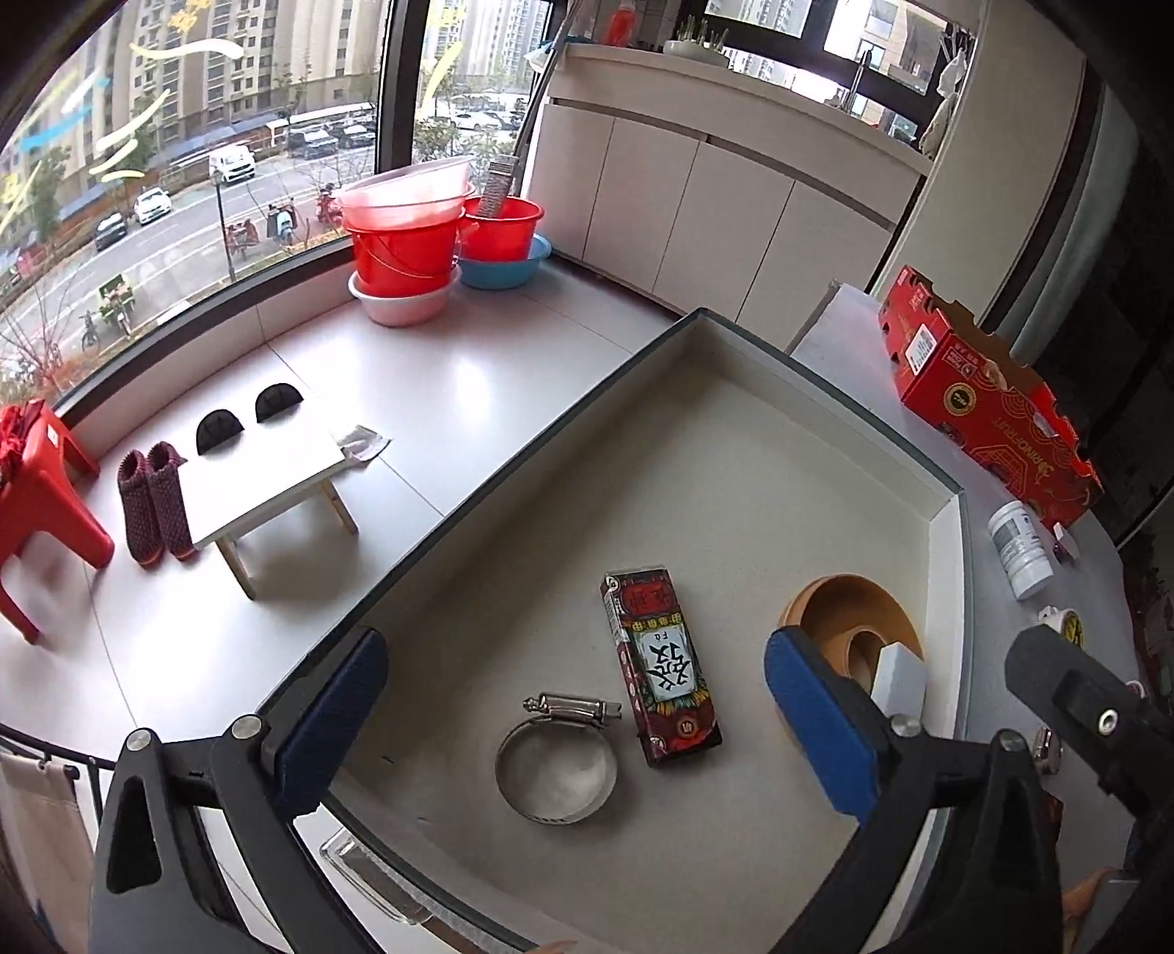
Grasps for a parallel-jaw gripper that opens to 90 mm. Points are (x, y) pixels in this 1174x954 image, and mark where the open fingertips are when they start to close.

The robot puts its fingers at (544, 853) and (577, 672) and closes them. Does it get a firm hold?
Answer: Yes

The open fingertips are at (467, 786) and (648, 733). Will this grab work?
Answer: No

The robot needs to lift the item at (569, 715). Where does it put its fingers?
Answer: [[520, 669], [594, 850]]

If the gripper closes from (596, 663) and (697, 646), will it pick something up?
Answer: Yes

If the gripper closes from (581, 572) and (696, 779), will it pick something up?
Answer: Yes

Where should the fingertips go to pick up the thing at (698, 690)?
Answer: [[612, 557], [691, 787]]

